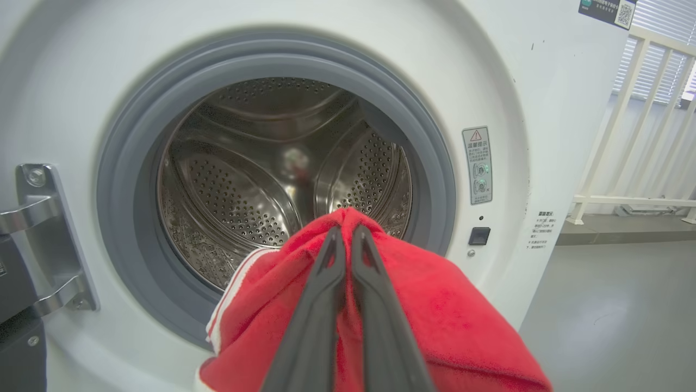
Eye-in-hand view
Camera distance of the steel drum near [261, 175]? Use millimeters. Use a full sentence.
From the lens, the steel drum near [261, 175] is about 565 mm away.
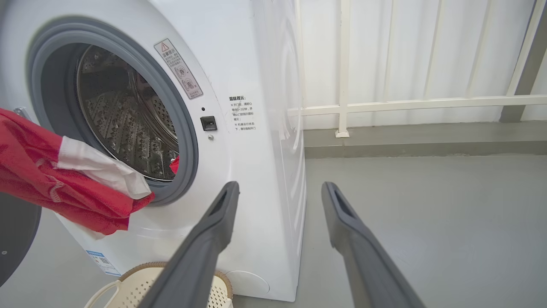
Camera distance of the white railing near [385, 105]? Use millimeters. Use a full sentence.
From the lens, the white railing near [385, 105] is about 939 mm away.
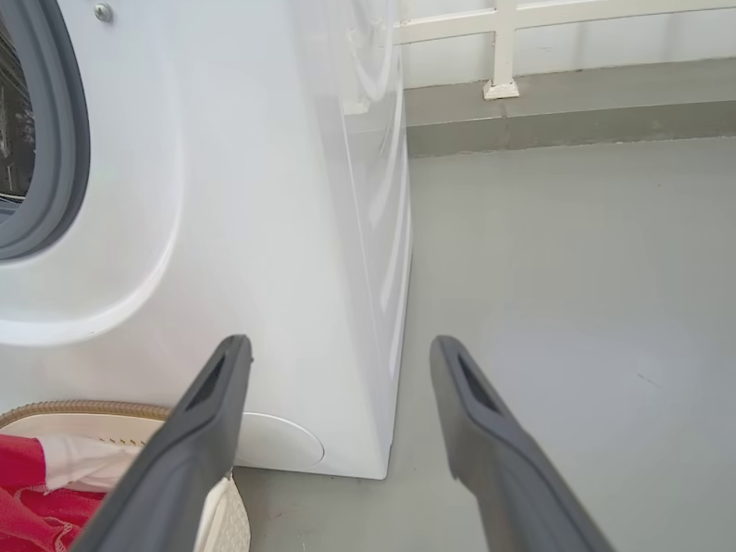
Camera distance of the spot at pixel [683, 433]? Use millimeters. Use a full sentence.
From the lens, the spot at pixel [683, 433] is about 443 mm away.
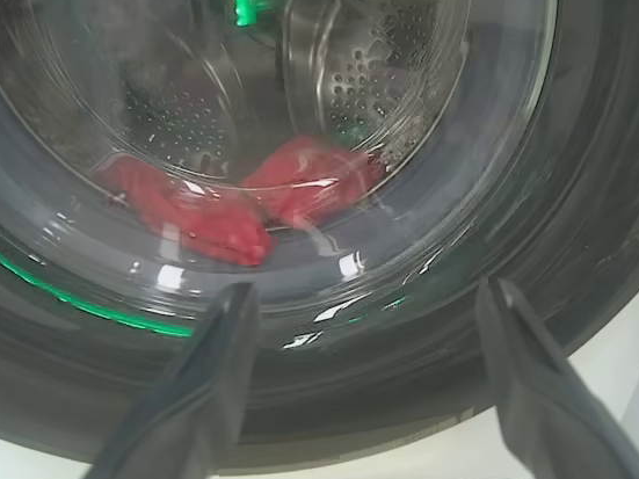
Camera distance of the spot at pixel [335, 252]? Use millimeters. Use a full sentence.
From the lens, the spot at pixel [335, 252] is about 348 mm away.
